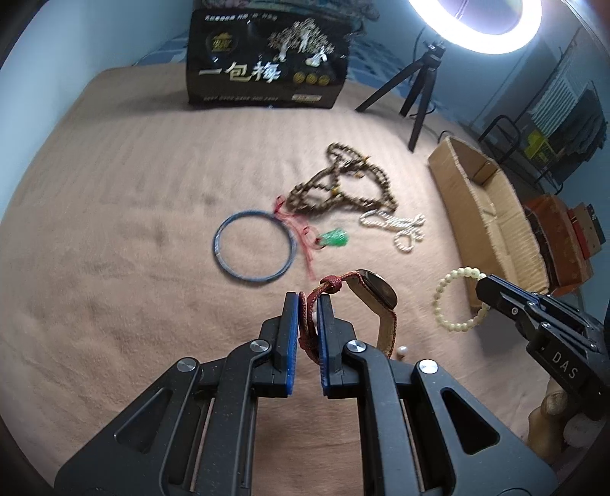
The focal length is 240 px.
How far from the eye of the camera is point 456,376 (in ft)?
0.606

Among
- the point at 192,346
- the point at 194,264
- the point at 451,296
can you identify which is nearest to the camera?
the point at 192,346

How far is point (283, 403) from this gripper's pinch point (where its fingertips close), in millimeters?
91

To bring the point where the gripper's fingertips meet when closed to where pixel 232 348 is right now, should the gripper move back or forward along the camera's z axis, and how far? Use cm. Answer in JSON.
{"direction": "forward", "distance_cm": 2.9}

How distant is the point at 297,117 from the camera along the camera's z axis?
1.035ft

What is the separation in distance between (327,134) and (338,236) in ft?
0.556

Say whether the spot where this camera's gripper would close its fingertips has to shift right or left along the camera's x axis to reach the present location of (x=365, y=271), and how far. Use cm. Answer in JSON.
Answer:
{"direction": "right", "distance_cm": 3.3}

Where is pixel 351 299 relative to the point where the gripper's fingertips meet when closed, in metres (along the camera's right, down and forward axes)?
(0.041, 0.017, 0.071)

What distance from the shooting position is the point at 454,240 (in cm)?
27.5

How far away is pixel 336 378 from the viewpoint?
6.5 centimetres

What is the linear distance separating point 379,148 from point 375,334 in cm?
27.0

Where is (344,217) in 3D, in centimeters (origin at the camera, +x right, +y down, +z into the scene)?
(4.1, -2.5, 24.4)

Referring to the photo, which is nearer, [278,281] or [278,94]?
[278,281]

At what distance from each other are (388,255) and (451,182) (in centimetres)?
16.1

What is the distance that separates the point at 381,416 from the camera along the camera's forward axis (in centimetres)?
4.4

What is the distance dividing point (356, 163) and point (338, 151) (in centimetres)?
3.5

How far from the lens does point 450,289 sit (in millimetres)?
235

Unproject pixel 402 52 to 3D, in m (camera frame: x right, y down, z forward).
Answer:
(0.645, -1.271, 1.095)

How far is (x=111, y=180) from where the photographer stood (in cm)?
19.1

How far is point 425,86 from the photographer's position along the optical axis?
289 millimetres

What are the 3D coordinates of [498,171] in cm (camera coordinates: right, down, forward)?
(37.5, -13.7, 32.9)

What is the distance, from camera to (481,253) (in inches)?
8.61

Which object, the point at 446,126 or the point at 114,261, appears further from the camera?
the point at 446,126

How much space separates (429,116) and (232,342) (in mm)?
642

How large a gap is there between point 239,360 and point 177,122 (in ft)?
1.032

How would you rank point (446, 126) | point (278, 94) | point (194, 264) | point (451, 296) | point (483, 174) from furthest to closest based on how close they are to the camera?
1. point (446, 126)
2. point (483, 174)
3. point (278, 94)
4. point (451, 296)
5. point (194, 264)

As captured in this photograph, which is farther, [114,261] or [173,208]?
[173,208]
